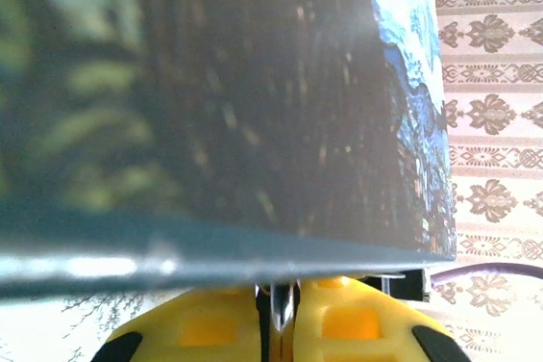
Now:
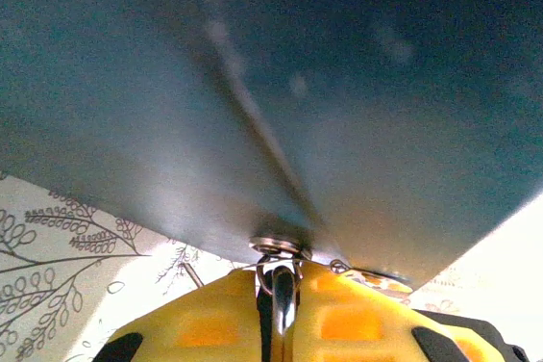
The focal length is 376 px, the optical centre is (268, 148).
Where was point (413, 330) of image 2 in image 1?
on the gripper
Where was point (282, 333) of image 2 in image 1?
moved
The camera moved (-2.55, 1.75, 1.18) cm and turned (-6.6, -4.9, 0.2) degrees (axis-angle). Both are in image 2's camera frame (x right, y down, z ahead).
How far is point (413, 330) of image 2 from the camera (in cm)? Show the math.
Match in image 1: it moves with the camera, so can't triangulate
Estimated depth ≈ 6.2 cm
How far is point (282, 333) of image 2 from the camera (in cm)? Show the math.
Match in image 1: it moved, so can't triangulate
Estimated depth ≈ 6.7 cm
